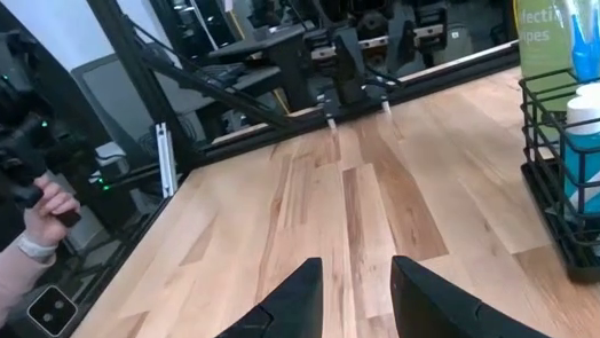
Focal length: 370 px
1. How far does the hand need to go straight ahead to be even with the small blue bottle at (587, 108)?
0.160 m.
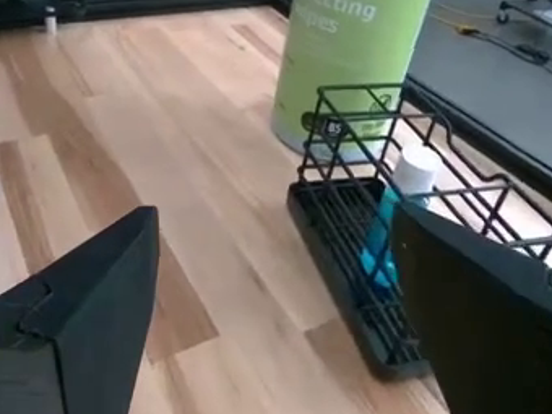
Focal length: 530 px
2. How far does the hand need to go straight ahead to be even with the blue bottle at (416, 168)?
0.165 m.
